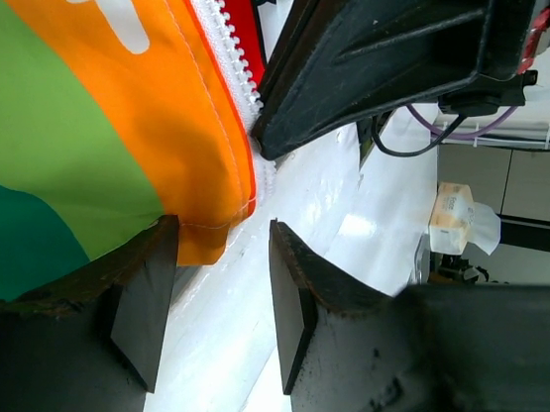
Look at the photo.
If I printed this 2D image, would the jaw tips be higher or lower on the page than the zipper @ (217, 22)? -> lower
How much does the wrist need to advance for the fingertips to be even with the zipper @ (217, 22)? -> 1.9 cm
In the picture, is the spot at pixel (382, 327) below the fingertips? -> yes
